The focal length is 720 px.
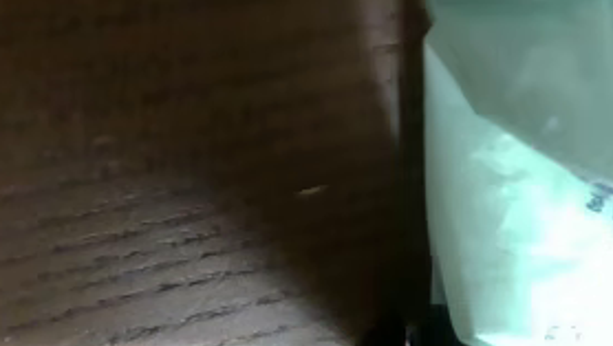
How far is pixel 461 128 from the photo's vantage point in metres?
0.072

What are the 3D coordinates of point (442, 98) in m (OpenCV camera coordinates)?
(0.014, -0.008, 0.071)

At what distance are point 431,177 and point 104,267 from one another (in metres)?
0.035

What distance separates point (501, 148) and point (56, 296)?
48mm

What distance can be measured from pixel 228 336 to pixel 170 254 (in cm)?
1.6

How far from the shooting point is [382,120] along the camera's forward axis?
0.073 meters

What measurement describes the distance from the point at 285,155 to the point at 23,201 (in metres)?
0.024

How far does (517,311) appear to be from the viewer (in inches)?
3.26

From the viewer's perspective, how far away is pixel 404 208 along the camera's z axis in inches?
3.26

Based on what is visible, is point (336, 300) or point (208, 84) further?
point (336, 300)

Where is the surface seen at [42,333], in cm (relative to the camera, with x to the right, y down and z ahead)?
(-2.7, 1.6, 8.0)

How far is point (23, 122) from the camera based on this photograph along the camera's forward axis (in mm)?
64

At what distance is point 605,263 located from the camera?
80 millimetres

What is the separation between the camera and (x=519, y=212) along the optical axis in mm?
77

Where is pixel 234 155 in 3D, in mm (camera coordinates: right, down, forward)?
(-7, -2, 72)

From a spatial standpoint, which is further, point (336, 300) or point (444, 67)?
point (336, 300)

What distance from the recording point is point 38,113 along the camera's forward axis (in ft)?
0.209

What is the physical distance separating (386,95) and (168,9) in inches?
0.90

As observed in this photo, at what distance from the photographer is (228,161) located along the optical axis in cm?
7.2

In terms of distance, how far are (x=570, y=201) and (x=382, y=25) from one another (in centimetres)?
2.9
